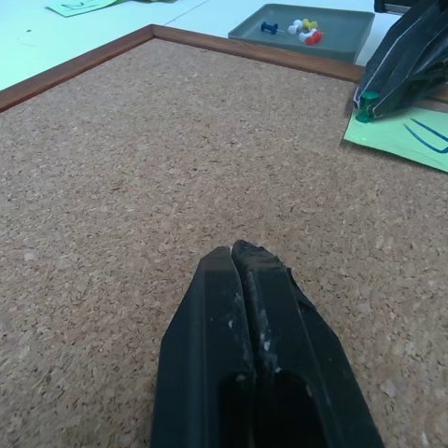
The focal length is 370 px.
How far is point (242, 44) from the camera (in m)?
0.23
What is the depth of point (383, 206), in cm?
12.7
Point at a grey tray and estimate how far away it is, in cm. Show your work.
Pixel: (250, 26)
Edge pixels: (251, 15), (366, 39)
Span in pixels = √((366 - 251)² + (39 - 15)²) = 117 px
True span ≈ 9.1 cm
Depth = focal length · true span / span in pixels = 370 · 9.1 / 117 = 28.8 cm
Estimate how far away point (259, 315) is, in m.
0.07
